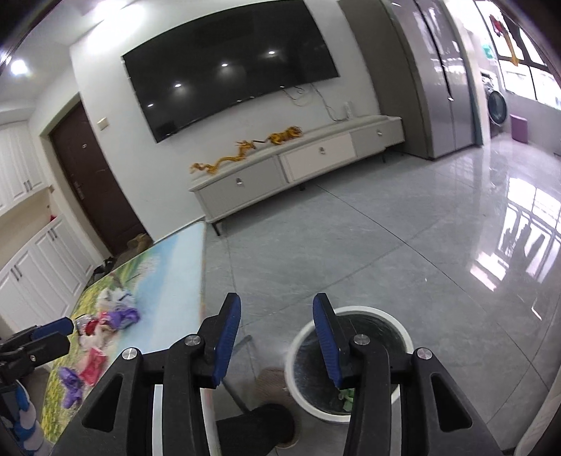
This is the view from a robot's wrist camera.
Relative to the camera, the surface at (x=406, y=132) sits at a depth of 5.2 ft.
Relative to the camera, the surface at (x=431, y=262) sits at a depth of 2.4 ft.
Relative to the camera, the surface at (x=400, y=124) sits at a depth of 5.1 ft.
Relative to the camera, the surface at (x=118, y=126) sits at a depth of 4.0 ft.
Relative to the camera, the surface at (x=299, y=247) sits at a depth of 3.7 ft.
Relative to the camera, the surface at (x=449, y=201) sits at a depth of 3.3 ft.
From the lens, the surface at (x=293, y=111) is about 5.2 ft away.
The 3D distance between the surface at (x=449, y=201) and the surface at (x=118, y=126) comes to 7.8 ft.
